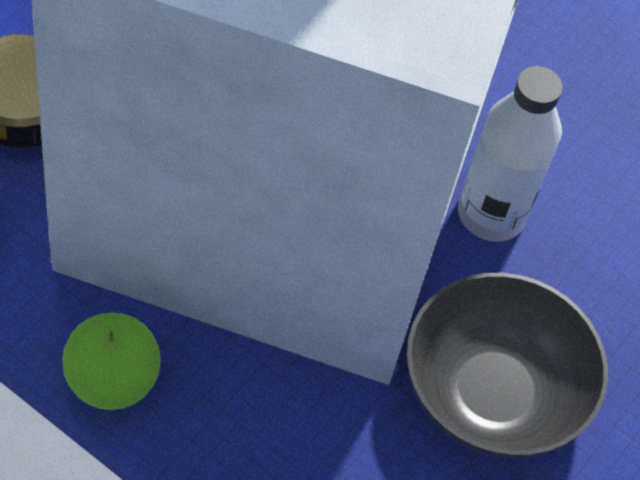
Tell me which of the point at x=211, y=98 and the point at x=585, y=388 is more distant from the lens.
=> point at x=585, y=388
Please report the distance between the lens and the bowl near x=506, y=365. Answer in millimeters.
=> 1105
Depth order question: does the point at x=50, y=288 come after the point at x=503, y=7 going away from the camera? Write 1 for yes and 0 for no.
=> 1
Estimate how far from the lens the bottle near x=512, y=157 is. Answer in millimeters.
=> 1073
